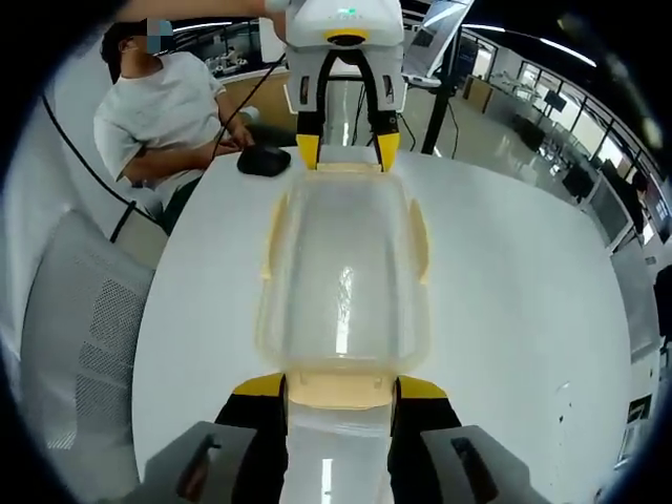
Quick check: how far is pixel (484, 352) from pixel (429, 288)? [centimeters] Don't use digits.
ten centimetres

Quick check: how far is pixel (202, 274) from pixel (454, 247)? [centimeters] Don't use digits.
thirty-two centimetres

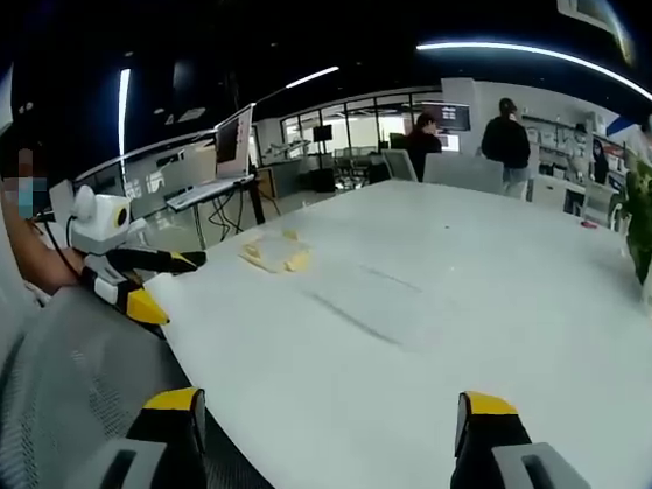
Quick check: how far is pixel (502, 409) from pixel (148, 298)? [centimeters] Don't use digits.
twenty-nine centimetres

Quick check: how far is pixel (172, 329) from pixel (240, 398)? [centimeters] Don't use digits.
nineteen centimetres

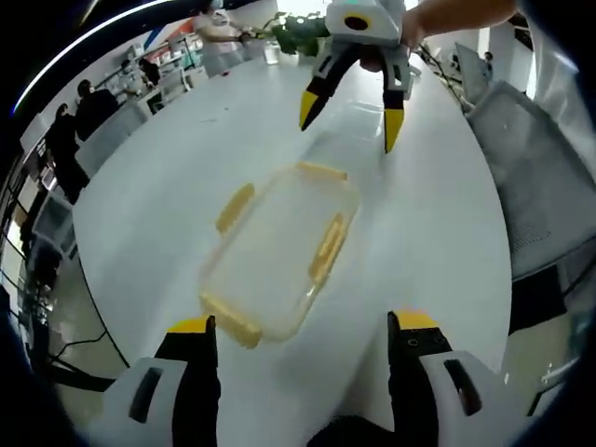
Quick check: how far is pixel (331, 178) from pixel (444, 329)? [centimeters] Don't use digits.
twenty centimetres

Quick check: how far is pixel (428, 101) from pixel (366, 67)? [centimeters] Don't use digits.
thirty-one centimetres

